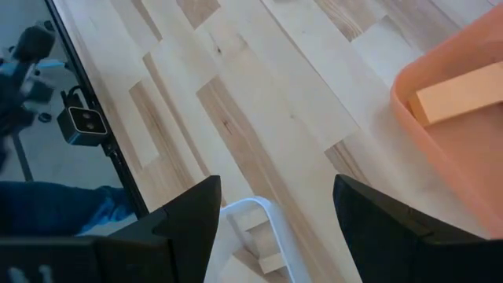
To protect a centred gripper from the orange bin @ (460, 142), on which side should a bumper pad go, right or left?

Right

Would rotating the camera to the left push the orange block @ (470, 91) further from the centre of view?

Yes

